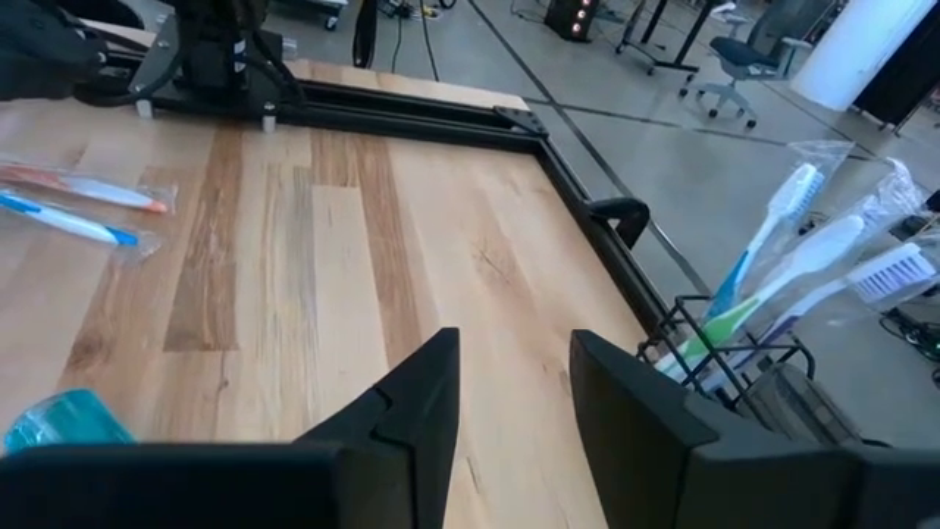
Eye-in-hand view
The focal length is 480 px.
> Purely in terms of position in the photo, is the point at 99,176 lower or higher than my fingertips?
higher
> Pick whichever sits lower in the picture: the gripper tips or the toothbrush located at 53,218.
the gripper tips
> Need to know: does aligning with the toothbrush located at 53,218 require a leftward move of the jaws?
yes
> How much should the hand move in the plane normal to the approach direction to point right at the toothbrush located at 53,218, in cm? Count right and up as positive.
[-29, -3]
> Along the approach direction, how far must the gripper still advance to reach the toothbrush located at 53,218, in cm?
21
